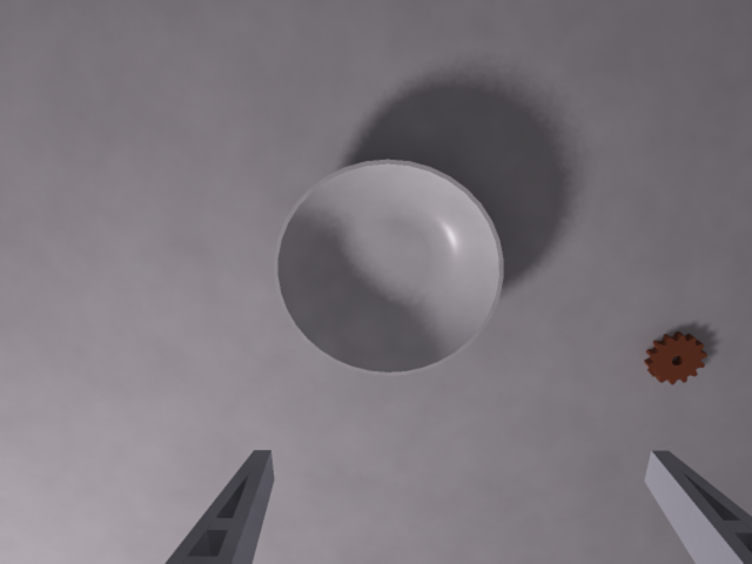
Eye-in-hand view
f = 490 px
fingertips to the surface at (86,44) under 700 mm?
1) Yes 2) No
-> 1
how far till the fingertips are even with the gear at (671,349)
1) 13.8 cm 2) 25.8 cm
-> 2
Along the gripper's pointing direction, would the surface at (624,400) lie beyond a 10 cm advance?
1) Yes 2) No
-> 1
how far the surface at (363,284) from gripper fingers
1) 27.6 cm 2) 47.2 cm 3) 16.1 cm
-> 1
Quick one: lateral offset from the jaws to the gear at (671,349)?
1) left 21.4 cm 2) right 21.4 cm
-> 2
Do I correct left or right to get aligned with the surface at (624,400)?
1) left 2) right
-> 2
